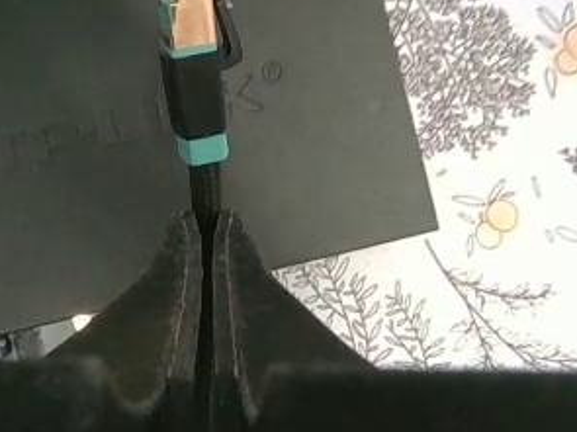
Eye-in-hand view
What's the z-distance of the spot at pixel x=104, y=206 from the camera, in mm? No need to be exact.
Estimated at 209 millimetres.
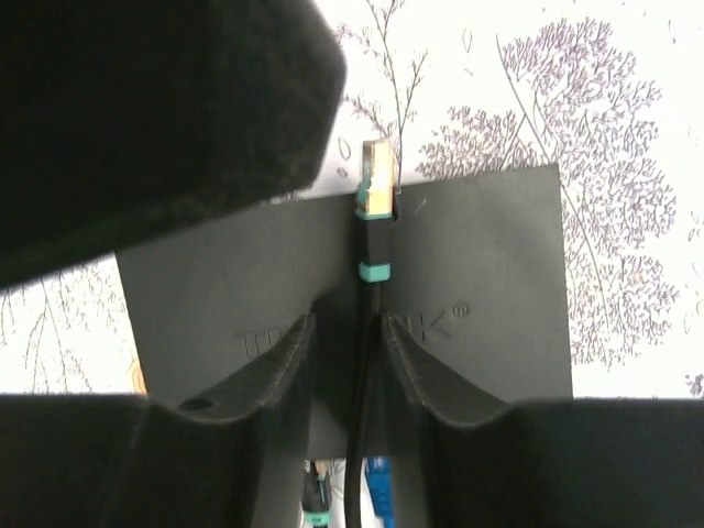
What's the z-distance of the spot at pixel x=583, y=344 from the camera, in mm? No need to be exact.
Estimated at 170 millimetres.
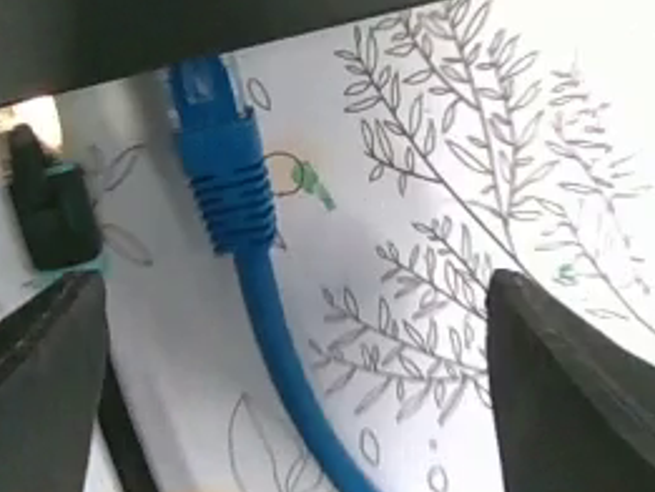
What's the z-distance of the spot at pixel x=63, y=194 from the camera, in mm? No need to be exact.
Estimated at 156 millimetres.
